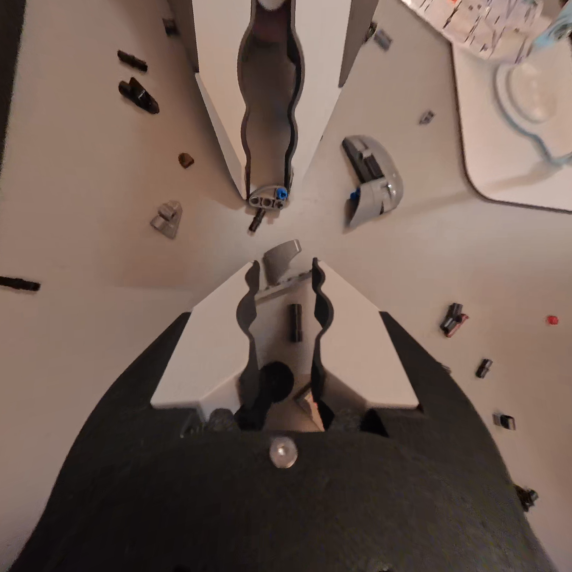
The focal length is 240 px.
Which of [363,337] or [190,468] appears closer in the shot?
[190,468]

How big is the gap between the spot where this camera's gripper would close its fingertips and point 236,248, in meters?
0.04

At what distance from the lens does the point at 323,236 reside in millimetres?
173

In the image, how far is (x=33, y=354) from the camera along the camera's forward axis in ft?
0.41

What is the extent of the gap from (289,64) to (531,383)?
322mm

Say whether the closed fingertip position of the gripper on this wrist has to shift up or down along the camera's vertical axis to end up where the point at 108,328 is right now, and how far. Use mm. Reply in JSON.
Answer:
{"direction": "down", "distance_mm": 38}

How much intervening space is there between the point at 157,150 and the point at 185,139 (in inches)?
0.77

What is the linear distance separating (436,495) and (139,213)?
17.5cm

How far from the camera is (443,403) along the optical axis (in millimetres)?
63

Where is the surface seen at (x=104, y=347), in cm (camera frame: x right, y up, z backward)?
(-10.0, -3.4, -13.2)

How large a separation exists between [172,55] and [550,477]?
0.42m

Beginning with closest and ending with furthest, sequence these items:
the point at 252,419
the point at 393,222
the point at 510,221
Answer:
the point at 252,419 → the point at 393,222 → the point at 510,221

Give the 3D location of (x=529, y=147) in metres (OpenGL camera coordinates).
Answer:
(0.238, 0.136, -0.235)

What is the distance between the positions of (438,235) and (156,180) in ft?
0.70

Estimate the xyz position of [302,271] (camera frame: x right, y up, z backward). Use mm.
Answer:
(11, 10, -166)

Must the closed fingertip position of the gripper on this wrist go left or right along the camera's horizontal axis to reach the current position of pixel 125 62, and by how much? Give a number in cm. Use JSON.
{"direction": "left", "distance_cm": 10.3}

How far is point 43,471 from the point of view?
0.12 metres

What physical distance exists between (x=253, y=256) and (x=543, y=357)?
261 millimetres

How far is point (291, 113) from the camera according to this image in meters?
0.13

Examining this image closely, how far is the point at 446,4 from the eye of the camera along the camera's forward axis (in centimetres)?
23.3

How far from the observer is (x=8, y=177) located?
0.13 metres

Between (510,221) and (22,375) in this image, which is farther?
(510,221)

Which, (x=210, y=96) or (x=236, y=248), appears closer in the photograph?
(x=210, y=96)

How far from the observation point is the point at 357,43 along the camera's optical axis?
0.374 feet

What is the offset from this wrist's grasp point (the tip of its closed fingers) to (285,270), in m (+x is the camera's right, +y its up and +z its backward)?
(-0.001, -0.005, -0.003)

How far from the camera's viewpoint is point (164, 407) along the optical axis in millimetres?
61

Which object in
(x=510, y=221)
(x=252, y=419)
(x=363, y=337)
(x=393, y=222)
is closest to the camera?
(x=363, y=337)
